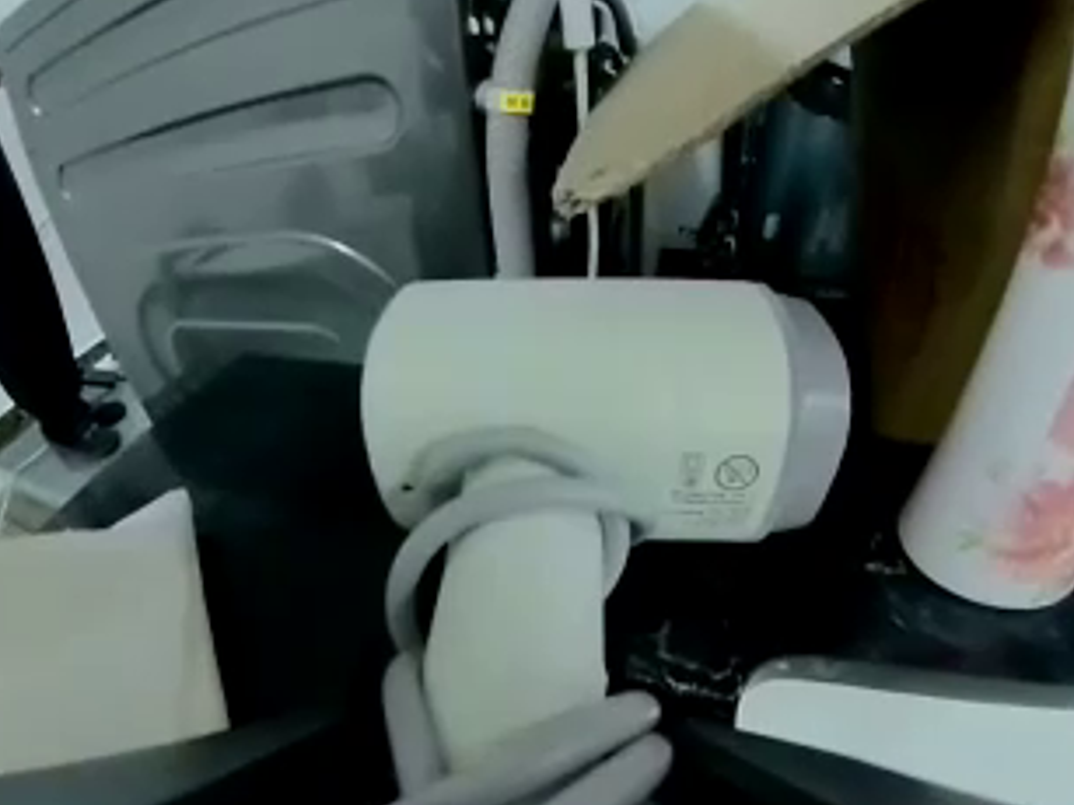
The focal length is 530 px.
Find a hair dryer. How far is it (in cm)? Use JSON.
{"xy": [596, 400], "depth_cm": 10.9}
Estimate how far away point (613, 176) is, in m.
0.165
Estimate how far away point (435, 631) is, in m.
0.094
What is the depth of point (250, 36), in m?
0.266
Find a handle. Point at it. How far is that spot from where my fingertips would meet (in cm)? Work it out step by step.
Where the fingertips would meet: pixel (483, 702), depth ≈ 10.7 cm
Handle: pixel (516, 568), depth ≈ 9.4 cm
Ahead = object depth − fingertip depth = 9.4 − 10.7 = -1.3 cm
Right of the fingertips ≈ 0.7 cm
Down from the fingertips ≈ -3.2 cm
Distance = √(ahead² + right² + down²) = √((-1.3)² + 0.7² + (-3.2)²) = 3.5 cm
